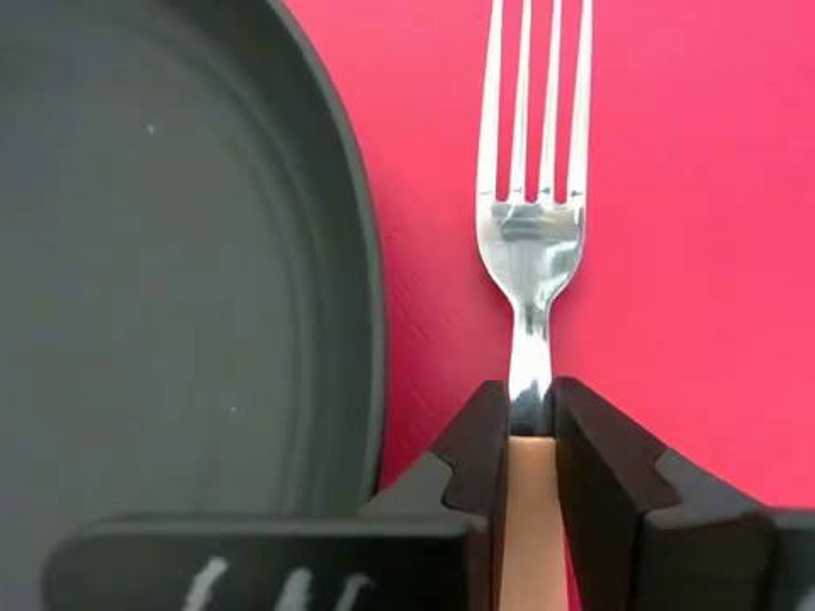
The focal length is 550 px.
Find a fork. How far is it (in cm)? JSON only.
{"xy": [530, 231], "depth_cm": 12.0}
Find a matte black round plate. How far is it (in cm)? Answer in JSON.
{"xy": [153, 285], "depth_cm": 12.4}
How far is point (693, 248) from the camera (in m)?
0.126
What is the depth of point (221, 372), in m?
0.119
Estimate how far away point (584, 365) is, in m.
0.119
